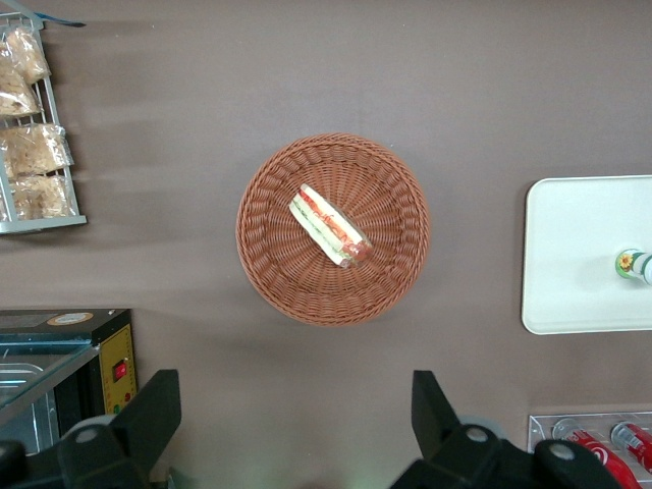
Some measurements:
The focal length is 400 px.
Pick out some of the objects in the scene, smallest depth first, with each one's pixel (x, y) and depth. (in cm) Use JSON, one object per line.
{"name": "gray wire rack", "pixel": [5, 183], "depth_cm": 47.1}
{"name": "black yellow toaster oven", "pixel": [60, 369], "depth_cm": 47.8}
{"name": "packaged bread", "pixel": [28, 58], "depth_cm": 52.9}
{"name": "packaged bread", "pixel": [31, 149], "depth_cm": 54.7}
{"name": "packaged bread", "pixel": [345, 245], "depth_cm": 54.8}
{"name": "packaged bread", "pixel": [37, 197], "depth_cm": 55.6}
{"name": "brown wicker basket", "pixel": [361, 176], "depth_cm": 59.8}
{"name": "white rectangular tray", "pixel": [577, 229], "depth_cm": 62.7}

